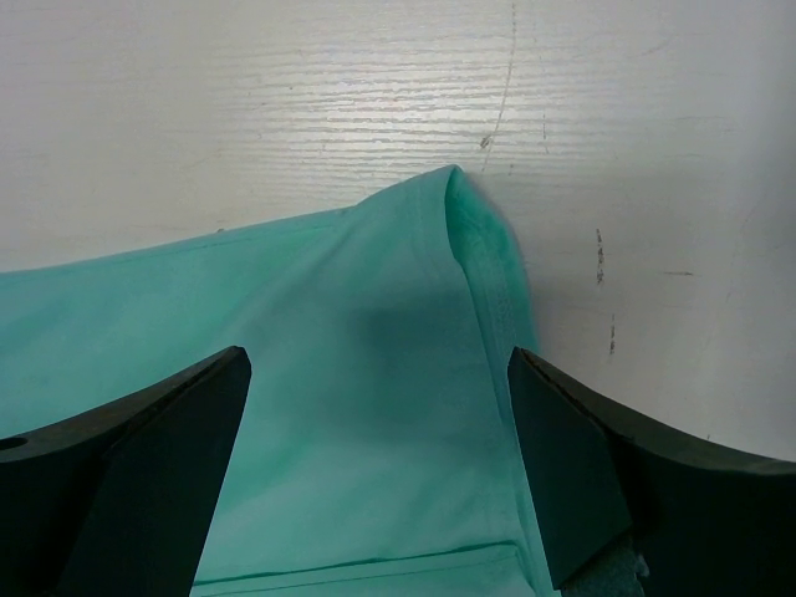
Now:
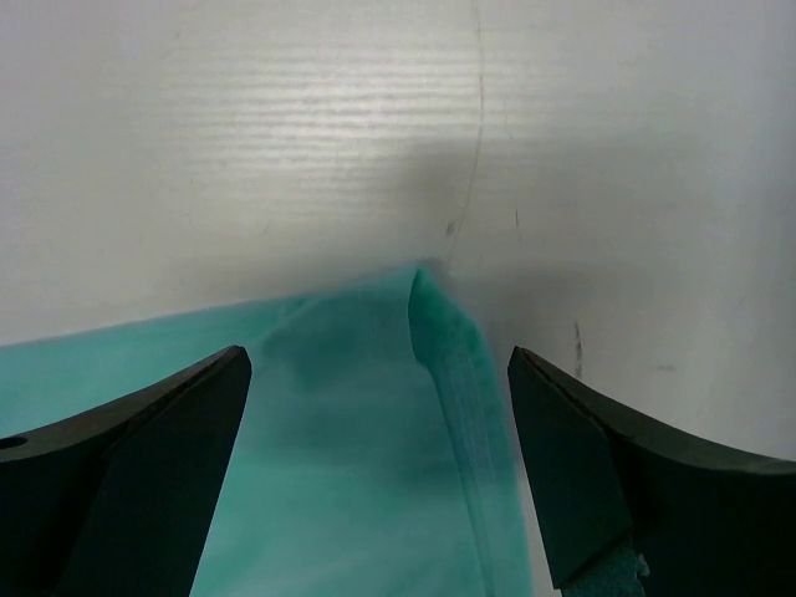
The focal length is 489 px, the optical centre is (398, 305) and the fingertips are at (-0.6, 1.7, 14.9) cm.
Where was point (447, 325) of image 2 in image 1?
[481, 230]
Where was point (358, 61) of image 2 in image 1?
out of view
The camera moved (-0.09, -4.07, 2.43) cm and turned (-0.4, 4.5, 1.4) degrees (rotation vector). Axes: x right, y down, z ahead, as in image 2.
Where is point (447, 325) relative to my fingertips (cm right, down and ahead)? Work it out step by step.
In image 1: (481, 230)
Lens distortion: small
Corrected for the turn = (481, 230) rotated by (0.4, -4.5, -1.4) degrees = (440, 226)
Shift in y = 226 - 325 = -99 px
Pixels from centre = 226 - 305 = -79 px
Depth = (focal length * move down - pixels from centre * move ahead) / shift = (489 * (-4.07) - (-79) * 2.43) / (-99) = (-1990.23 - (-191.97)) / (-99) = -1798.26 / (-99) = 18.2 cm
Right of the camera = (x - centre x) * depth / focal length = (447 - 398) * 18.2 / 489 = 1.8 cm
Down from the camera = (y - centre y) * depth / focal length = (325 - 305) * 18.2 / 489 = 0.7 cm
From the fingertips = (right, down, depth) - fingertips = (1.8, 0.7, 18.2) - (-0.6, 1.7, 14.9) = (2.4, -1.0, 3.3) cm
Between the fingers? no
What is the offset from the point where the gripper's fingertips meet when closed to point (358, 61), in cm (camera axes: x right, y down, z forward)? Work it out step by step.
In image 1: out of view, so can't triangulate
Estimated depth ~ 16.0 cm
Right of the camera = (x - centre x) * depth / focal length = (358 - 398) * 16.0 / 489 = -1.3 cm
Down from the camera = (y - centre y) * depth / focal length = (61 - 305) * 16.0 / 489 = -8.0 cm
From the fingertips = (right, down, depth) - fingertips = (-1.3, -8.0, 16.0) - (-0.6, 1.7, 14.9) = (-0.7, -9.7, 1.1) cm
Between the fingers? no
